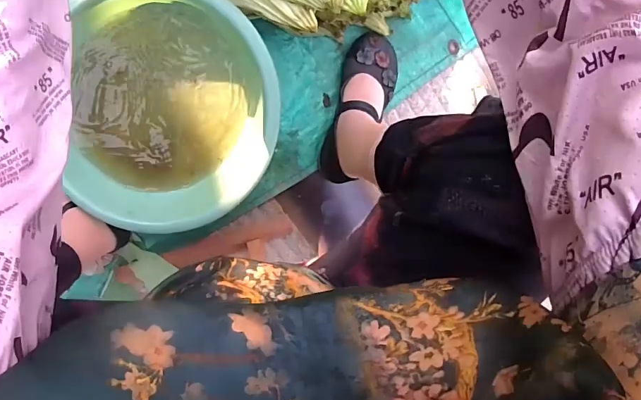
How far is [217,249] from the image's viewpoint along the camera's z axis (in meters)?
0.68

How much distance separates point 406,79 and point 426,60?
55 mm

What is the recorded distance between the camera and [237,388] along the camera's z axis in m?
0.23

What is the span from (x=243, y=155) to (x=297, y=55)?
18.2 centimetres

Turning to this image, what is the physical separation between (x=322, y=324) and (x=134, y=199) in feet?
1.41

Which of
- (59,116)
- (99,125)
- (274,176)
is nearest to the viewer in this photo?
(59,116)

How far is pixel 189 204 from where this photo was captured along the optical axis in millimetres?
582

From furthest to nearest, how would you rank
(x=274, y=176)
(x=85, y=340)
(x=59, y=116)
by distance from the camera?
(x=274, y=176) > (x=59, y=116) > (x=85, y=340)

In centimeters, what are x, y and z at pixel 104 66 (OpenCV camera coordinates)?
(-29.9, -19.4, 53.7)

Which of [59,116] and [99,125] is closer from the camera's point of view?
[59,116]

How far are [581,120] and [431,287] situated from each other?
0.12m

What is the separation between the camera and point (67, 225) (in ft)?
1.80

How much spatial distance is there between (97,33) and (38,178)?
1.367 ft

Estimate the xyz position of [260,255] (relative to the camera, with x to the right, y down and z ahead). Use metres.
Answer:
(-0.096, 0.090, 0.692)

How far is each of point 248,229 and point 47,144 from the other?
0.48 metres

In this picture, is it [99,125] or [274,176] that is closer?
[99,125]

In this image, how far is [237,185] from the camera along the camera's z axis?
1.833 ft

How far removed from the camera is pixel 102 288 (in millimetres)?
680

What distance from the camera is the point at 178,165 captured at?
625 millimetres

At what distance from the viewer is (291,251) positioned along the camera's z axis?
72.7 centimetres

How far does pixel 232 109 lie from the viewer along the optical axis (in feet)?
1.98

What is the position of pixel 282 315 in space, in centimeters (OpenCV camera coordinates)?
(-2.1, 6.8, 24.9)

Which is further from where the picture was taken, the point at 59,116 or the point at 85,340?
the point at 59,116
